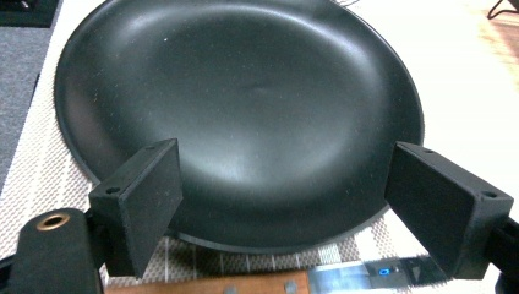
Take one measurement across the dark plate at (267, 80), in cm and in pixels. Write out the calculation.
Physical size: about 19.4 cm
Edge pixels: (60, 126), (422, 126)
Apparent size = 422 - 60 = 362 px
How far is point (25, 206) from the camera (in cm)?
13.1
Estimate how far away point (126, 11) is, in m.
0.179
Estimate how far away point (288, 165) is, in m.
0.160
